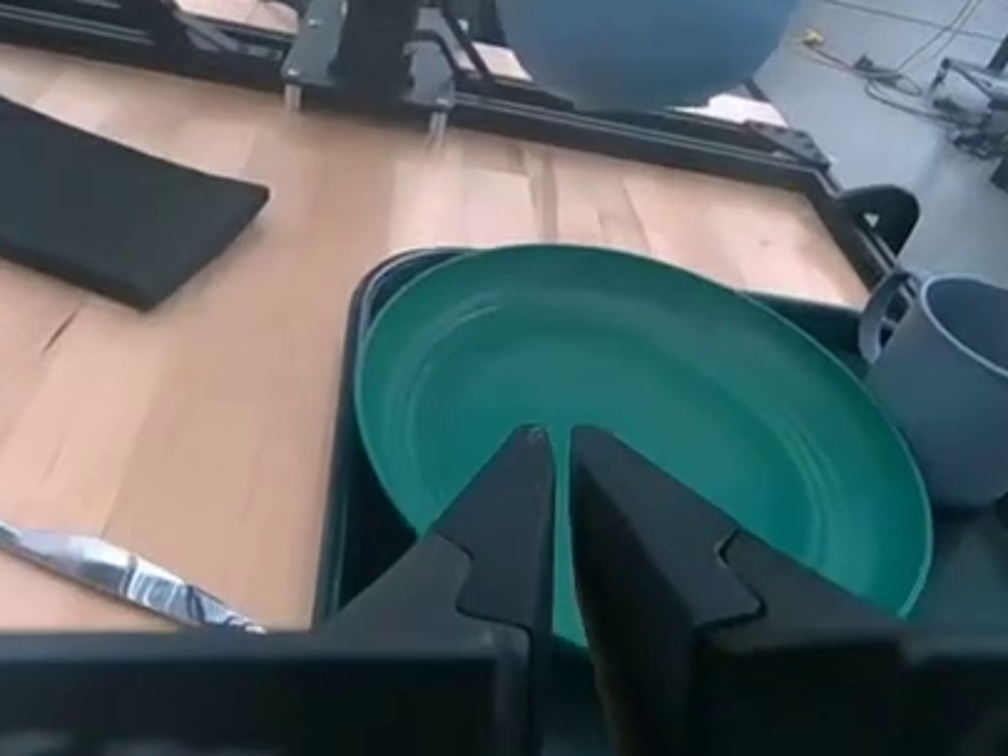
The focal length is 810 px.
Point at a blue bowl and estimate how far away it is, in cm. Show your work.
Location: (648, 1)
Endpoints: (501, 11), (790, 11)
Size in the image = 790 - 501 = 289 px
Physical size ≈ 12.7 cm
Distance from the camera = focal length × physical size / size in the image = 810 × 12.7 / 289 = 35.6 cm
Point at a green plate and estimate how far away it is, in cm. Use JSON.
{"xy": [563, 336], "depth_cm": 42.5}
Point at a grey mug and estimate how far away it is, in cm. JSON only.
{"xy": [984, 371], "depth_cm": 34.6}
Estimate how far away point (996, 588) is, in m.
0.36
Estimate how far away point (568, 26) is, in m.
0.35
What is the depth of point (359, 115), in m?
0.60
